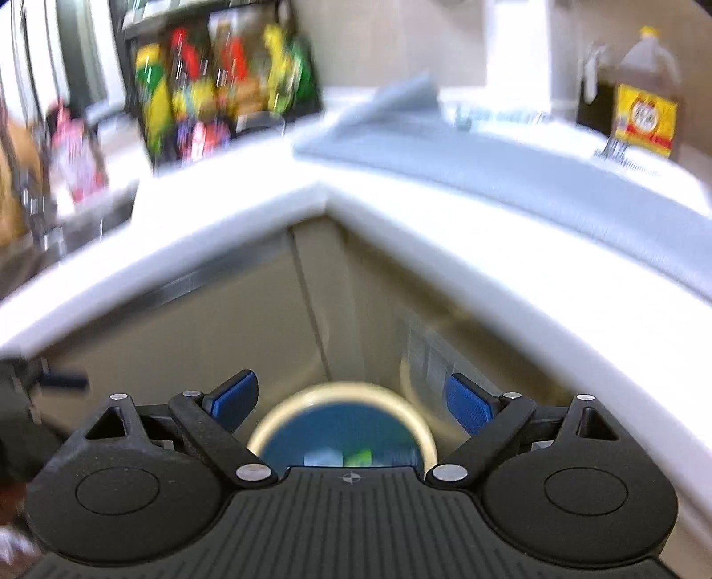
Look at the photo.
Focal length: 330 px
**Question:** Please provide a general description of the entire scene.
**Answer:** The photo shows a kitchen-like area with a white countertop that turns a corner above beige cabinet fronts, with a round basin or bin holding a few items below it. On the counter are a rack of colourful bottles and packages, a long grey-blue mat or cloth, and a clear jug with a yellow and red label. Black gripper parts with blue tips occupy the foreground, and much of the scene is blurred.

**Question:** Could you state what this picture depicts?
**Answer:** The picture depicts a blurred, close view of a kitchen-like corner with a white countertop, beige cabinet fronts and colourful bottles, seen past a black gripper with blue tips.

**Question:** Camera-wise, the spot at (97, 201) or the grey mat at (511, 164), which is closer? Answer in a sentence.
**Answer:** Of the spot at (97, 201) and the grey mat at (511, 164), the camera is closer to the grey mat at (511, 164).

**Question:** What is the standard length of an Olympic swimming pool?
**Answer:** An Olympic swimming pool is 50 metres long.

